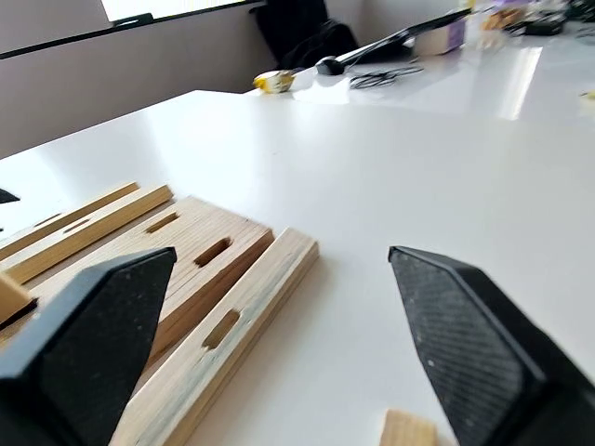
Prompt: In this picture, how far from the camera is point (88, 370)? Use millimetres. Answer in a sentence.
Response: The range from the camera to point (88, 370) is 61 millimetres.

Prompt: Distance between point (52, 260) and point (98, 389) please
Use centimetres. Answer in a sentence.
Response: Point (52, 260) and point (98, 389) are 31.4 centimetres apart.

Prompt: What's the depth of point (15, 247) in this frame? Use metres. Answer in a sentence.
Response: Relative to the camera, point (15, 247) sits at a depth of 0.311 metres.

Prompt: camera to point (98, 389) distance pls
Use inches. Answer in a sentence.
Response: The distance between the lens and point (98, 389) is 2.5 inches.

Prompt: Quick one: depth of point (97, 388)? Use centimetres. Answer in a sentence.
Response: Looking through the camera, point (97, 388) is about 6.3 centimetres away.

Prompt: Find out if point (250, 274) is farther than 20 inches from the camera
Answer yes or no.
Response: No.

